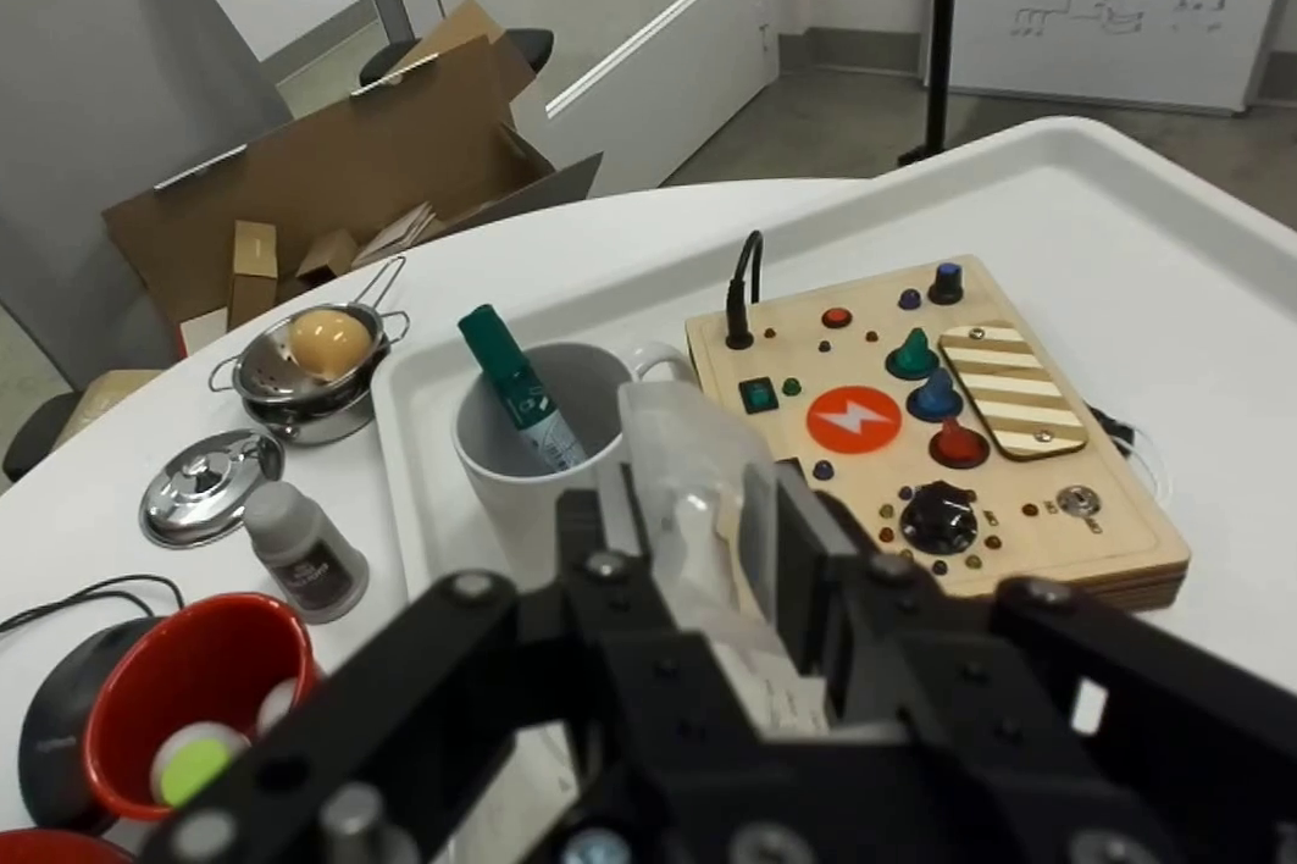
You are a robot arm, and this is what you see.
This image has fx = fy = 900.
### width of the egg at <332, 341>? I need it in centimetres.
about 4.7 cm

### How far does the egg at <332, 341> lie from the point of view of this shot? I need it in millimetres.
about 560 mm

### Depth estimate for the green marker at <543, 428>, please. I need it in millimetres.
about 386 mm

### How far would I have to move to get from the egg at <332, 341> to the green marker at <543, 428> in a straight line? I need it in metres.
about 0.223 m

